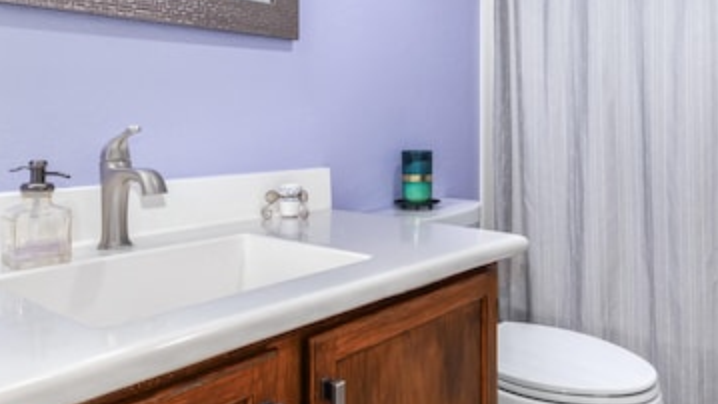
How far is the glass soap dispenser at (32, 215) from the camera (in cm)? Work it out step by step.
Endpoints: (37, 159), (36, 267)
Real size ≈ 16.7 cm
Size in pixels = sqrt((37 - 36)^2 + (267 - 159)^2) = 108 px
Focal length ≈ 610 px
Distance = focal length * real size / size in pixels = 610 * 16.7 / 108 = 94.3 cm
